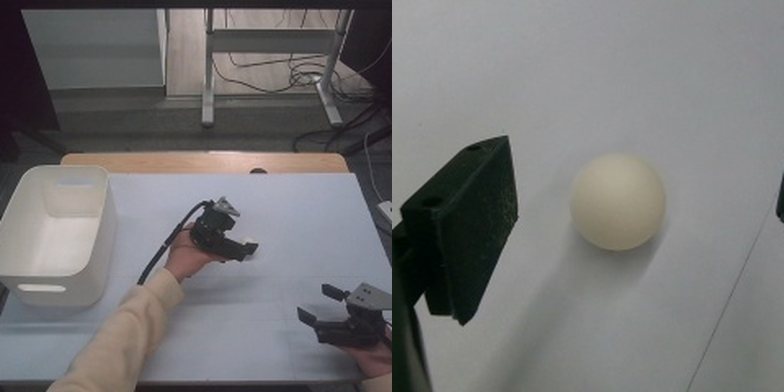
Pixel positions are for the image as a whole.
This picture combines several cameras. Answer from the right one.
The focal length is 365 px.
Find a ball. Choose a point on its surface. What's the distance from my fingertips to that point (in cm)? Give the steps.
Where the fingertips would meet: pixel (640, 175), depth: about 10.8 cm
Ball: pixel (619, 200), depth: about 13.5 cm
Ahead = object depth - fingertip depth = 13.5 - 10.8 = 2.7 cm
Right of the fingertips: about -0.7 cm
Down from the fingertips: about 0.8 cm
Distance = sqrt(ahead^2 + right^2 + down^2) = sqrt(2.7^2 + (-0.7)^2 + 0.8^2) = 2.9 cm
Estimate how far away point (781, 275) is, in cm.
17.1
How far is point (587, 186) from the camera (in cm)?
13.7
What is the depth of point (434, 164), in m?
0.169
